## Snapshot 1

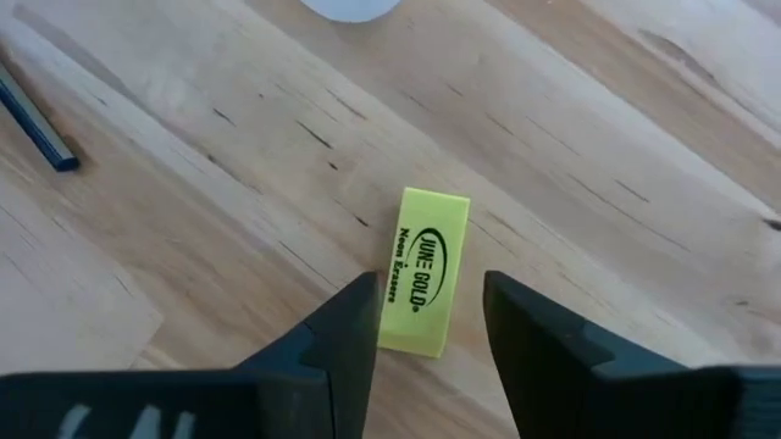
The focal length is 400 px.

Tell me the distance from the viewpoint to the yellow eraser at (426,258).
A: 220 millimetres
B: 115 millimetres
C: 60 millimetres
B
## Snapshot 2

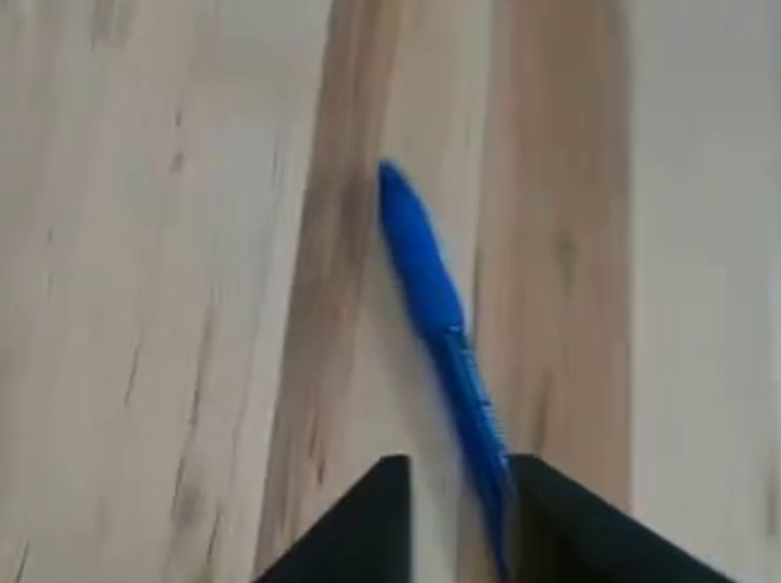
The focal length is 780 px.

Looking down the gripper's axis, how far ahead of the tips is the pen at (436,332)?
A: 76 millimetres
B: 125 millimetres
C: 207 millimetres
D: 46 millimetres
A
